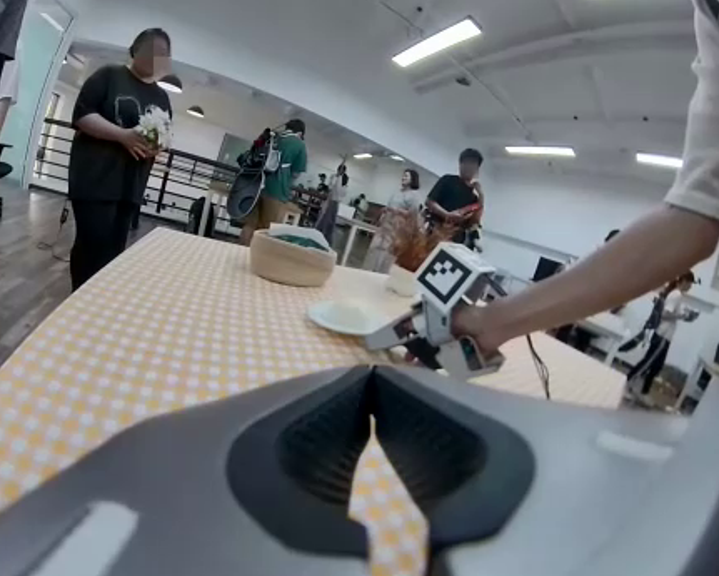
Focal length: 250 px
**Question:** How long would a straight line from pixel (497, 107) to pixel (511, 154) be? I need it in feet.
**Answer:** 4.8 feet

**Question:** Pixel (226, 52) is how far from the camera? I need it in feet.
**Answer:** 7.0 feet

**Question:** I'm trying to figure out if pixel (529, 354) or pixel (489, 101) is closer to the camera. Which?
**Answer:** pixel (529, 354)

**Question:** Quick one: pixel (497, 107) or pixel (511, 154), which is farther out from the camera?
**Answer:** pixel (511, 154)

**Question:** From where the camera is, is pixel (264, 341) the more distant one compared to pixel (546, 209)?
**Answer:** nope

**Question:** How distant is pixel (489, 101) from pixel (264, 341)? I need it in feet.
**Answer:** 14.9 feet

